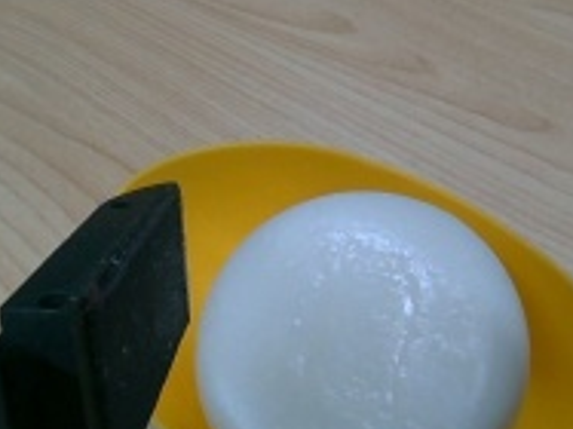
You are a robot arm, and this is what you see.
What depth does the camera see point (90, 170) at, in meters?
The distance from the camera to point (90, 170) is 0.234 m.
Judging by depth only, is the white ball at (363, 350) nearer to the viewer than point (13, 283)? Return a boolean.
true
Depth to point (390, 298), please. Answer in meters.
The camera sees point (390, 298) at a depth of 0.125 m.
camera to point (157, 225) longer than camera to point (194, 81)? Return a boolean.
false
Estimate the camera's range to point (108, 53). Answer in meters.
The distance from the camera to point (108, 53) is 0.263 m.
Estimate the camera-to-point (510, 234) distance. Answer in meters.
Point (510, 234) is at a depth of 0.136 m.
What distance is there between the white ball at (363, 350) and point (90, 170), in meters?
distance from the white ball at (363, 350) to point (90, 170) is roughly 0.144 m
